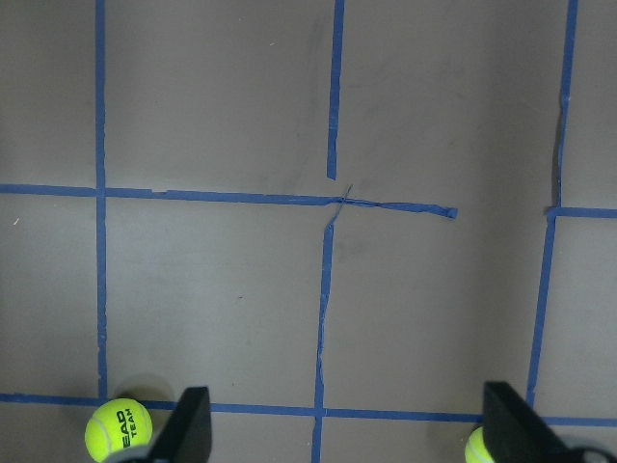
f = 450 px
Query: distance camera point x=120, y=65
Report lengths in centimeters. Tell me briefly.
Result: Estimated at 46.1 cm.
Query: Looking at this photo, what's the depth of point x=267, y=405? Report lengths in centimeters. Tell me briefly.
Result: It's about 50.7 cm away.
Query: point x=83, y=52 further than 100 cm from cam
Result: no
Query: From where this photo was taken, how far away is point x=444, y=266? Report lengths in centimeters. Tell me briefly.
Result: I'd say 48.8 cm.
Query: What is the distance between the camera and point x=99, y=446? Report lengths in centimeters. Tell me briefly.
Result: 44.6 cm, roughly.
